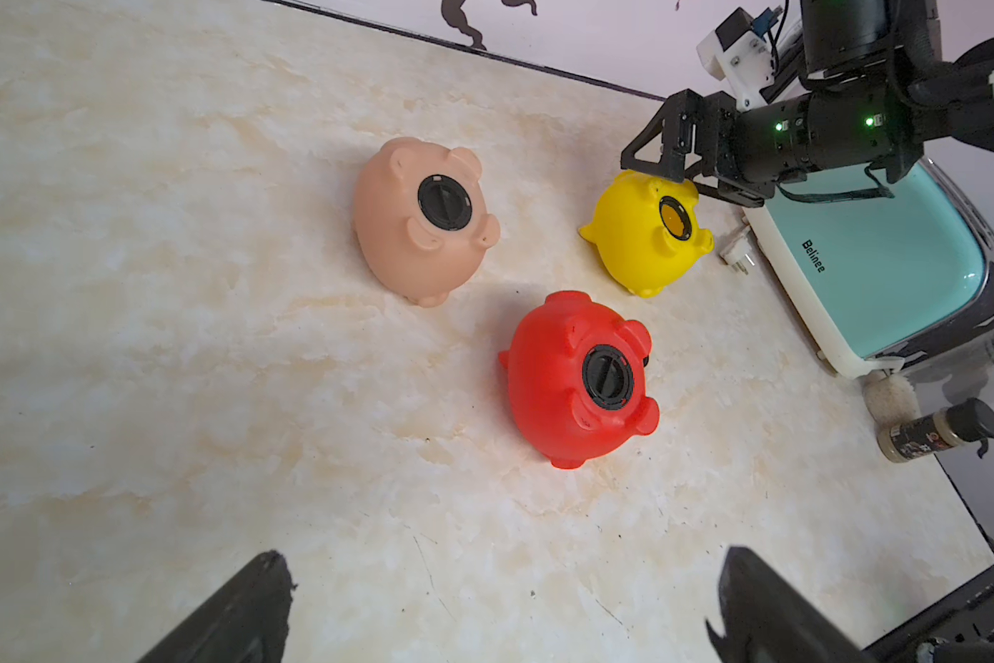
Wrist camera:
In a mirror-image copy of this photo, is the small spice bottle at (959, 425) to the left or right of the yellow piggy bank?
left
Imagine wiping the image blank with a sideways stroke beginning at the right border. Does the small spice bottle at (959, 425) vanish ahead of the centre point?
yes
